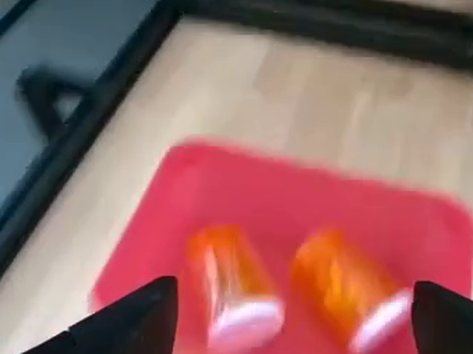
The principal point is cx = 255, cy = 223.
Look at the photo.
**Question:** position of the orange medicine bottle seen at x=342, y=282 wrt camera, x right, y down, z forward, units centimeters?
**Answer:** 4.9, 3.3, 25.2

